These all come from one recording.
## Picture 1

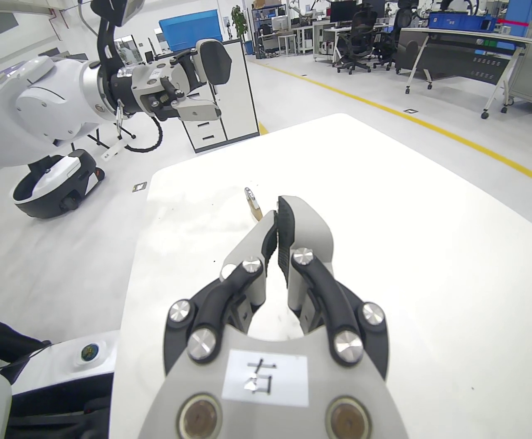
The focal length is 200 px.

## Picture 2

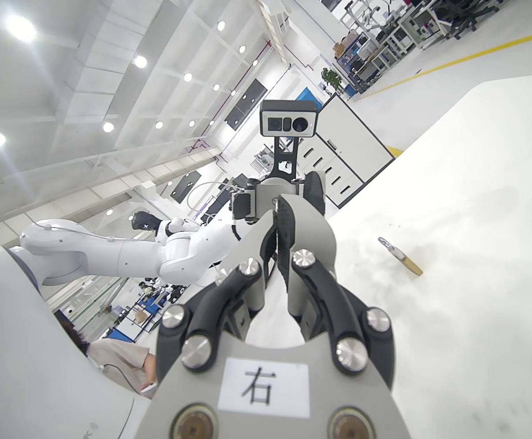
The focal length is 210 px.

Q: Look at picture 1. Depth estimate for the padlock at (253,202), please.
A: 32 cm
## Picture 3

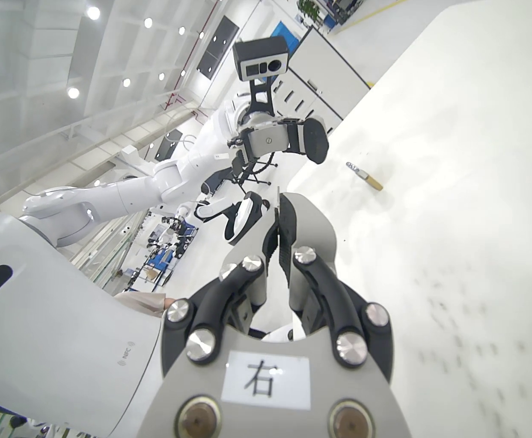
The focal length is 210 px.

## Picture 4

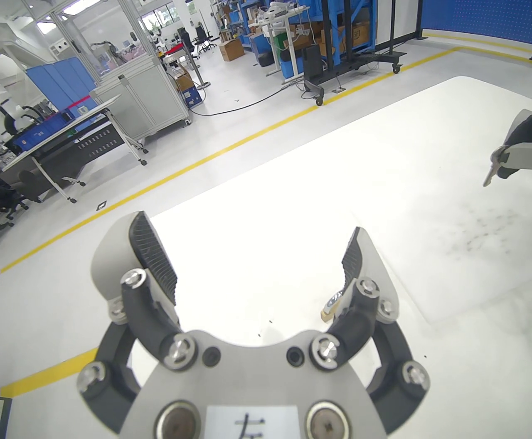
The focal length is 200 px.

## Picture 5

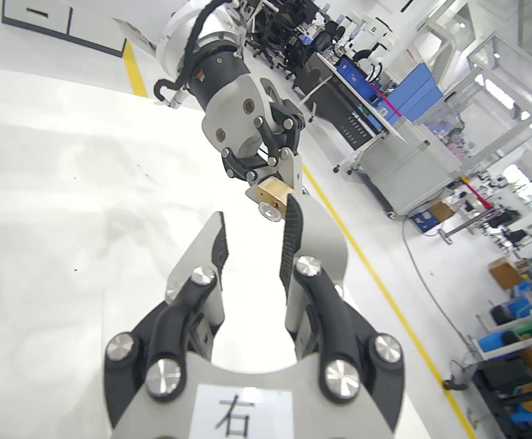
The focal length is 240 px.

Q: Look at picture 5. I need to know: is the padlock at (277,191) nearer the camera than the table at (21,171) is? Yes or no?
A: yes
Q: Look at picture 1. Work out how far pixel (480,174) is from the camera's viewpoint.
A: 140 cm
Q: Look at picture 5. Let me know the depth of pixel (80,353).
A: 22 cm
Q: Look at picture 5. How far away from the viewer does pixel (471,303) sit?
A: 322 cm
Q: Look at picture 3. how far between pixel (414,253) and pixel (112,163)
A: 645 cm
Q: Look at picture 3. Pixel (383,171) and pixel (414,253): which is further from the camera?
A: pixel (383,171)
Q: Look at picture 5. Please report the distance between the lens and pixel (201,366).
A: 6 cm
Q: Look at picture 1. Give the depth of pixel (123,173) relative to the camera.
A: 238 cm
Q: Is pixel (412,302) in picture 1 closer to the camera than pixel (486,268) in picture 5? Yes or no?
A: yes
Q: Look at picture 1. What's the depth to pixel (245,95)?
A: 210 cm
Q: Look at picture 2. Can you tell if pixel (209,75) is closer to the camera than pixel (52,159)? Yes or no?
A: no
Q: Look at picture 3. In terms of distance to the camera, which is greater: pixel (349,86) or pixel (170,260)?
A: pixel (170,260)
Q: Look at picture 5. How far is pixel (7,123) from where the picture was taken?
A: 30 cm
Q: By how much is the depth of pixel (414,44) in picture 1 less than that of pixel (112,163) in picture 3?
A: 186 cm
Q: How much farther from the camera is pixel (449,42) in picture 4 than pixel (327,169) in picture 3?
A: 178 cm
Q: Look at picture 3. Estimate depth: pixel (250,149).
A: 28 cm
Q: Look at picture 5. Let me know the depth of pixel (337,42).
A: 422 cm
